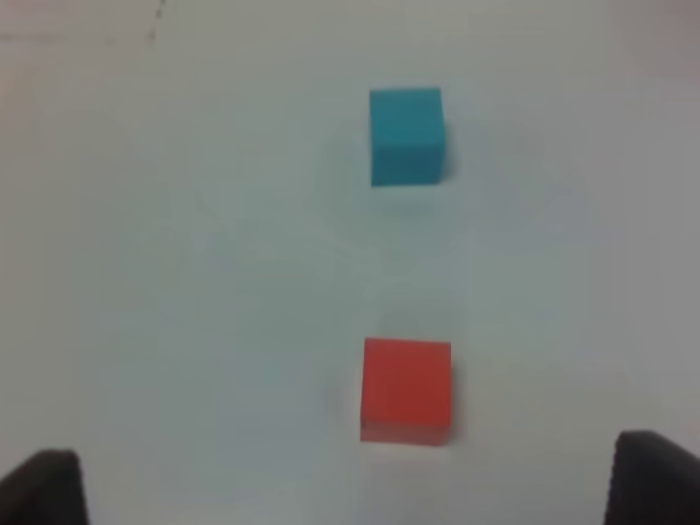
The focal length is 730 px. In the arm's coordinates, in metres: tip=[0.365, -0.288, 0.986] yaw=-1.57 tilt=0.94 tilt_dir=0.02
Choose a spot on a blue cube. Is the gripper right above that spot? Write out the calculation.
Blue cube: pixel (406, 134)
Where the gripper would land: below the picture
Error right in the picture ≈ 0.050 m
Error up in the picture ≈ 0.239 m
Picture right, in the arm's axes = (cos(yaw), sin(yaw)) = (cos(-1.57), sin(-1.57)) = (0.001, -1.000)
Picture up, in the arm's axes = (-sin(yaw), cos(yaw)) = (1.000, 0.001)
Move = error right × picture right + error up × picture up = 0.050 × (0.001, -1.000) + 0.239 × (1.000, 0.001) = (0.239, -0.050) m
Goal = tip + move = (0.365, -0.288) + (0.239, -0.050) = (0.604, -0.338) m
Distance to move = √(0.239² + (-0.050)²) = 0.244 m
Lined up (within 0.02 m)? 0.244 ≥ 0.02, so no
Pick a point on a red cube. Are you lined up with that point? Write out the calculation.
Red cube: pixel (406, 390)
Where the gripper would land: below the picture
Error right in the picture ≈ 0.039 m
Error up in the picture ≈ 0.091 m
Picture right, in the arm's axes = (cos(yaw), sin(yaw)) = (cos(-1.57), sin(-1.57)) = (0.001, -1.000)
Picture up, in the arm's axes = (-sin(yaw), cos(yaw)) = (1.000, 0.001)
Move = error right × picture right + error up × picture up = 0.039 × (0.001, -1.000) + 0.091 × (1.000, 0.001) = (0.091, -0.039) m
Goal = tip + move = (0.365, -0.288) + (0.091, -0.039) = (0.456, -0.327) m
Distance to move = √(0.091² + (-0.039)²) = 0.099 m
Lined up (within 0.02 m)? 0.099 ≥ 0.02, so no
